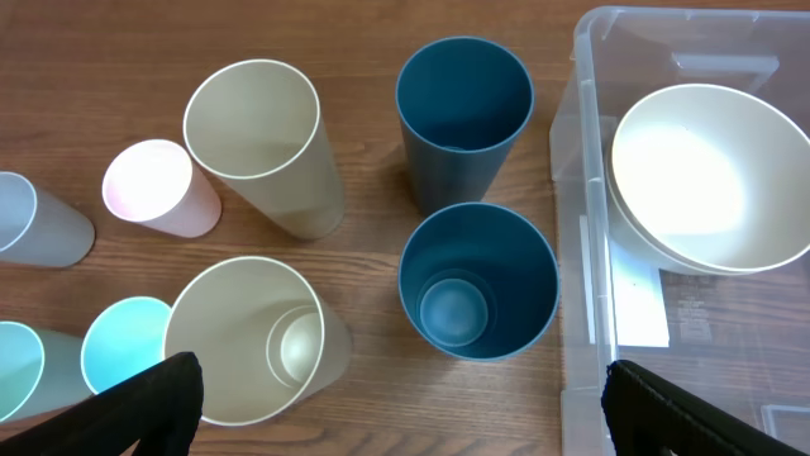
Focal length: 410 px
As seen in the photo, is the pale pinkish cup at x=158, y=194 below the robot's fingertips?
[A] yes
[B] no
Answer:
[B]
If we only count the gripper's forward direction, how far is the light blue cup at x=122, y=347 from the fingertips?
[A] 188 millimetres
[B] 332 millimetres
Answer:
[A]
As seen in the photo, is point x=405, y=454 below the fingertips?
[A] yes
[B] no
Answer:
[A]
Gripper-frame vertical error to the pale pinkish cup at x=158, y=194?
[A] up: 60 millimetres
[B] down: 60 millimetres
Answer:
[B]
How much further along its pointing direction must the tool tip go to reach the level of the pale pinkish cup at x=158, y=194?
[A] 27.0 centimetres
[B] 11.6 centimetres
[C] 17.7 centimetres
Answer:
[A]
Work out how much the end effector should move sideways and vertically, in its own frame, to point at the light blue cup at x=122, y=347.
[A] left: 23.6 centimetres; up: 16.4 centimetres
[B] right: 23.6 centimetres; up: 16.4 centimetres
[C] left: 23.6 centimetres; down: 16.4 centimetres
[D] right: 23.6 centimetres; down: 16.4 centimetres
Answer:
[C]
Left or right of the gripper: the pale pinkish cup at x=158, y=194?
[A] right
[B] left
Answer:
[B]
